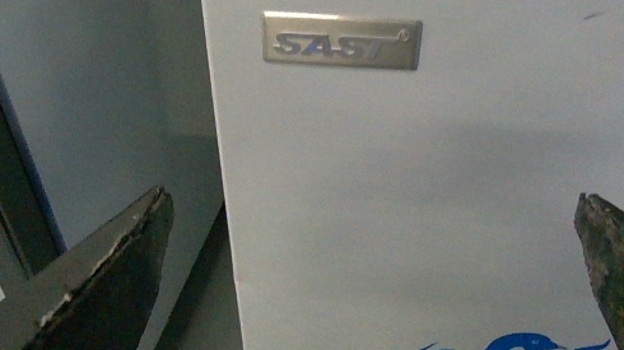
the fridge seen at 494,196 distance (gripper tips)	188 millimetres.
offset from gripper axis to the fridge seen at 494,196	80 millimetres to the right; 109 millimetres down.
